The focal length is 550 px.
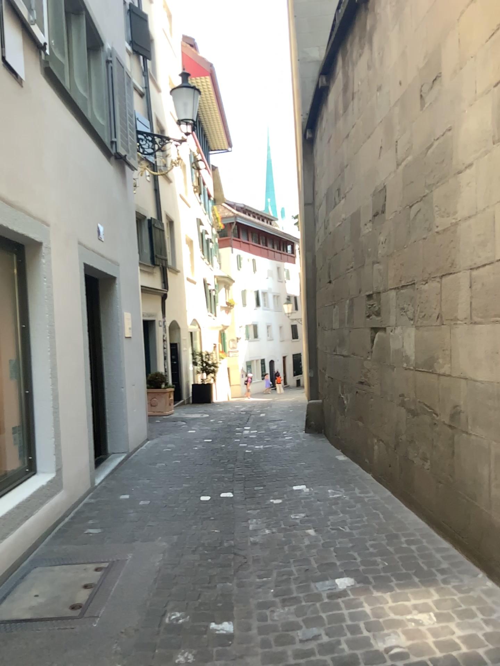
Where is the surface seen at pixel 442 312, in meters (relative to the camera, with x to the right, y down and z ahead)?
(1.14, -0.11, 3.31)

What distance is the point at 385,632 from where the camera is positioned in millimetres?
2383

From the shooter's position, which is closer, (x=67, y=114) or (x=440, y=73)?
(x=440, y=73)

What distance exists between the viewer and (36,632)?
2561 mm

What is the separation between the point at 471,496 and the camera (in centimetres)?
294

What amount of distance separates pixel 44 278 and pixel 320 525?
266 centimetres

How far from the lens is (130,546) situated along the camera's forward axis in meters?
3.55

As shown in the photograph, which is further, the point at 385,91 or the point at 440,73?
the point at 385,91

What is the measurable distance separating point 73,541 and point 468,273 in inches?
117

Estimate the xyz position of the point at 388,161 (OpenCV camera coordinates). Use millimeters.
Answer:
(1079, -1338, 4367)

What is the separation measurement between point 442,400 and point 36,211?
2978 mm

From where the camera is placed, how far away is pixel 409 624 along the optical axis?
242cm

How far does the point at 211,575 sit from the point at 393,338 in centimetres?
223

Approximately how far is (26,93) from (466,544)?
404 centimetres

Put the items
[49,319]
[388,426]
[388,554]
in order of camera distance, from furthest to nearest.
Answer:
1. [388,426]
2. [49,319]
3. [388,554]

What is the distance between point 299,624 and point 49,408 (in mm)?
2421

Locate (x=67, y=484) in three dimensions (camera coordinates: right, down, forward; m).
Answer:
(-1.40, 1.17, 4.24)

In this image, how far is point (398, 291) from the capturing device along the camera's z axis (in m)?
4.18

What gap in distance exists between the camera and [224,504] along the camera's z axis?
4.43 metres

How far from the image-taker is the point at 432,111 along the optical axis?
3.44m

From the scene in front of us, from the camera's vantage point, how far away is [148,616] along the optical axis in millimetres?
2666

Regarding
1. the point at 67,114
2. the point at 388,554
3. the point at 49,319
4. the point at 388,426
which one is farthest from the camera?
the point at 67,114
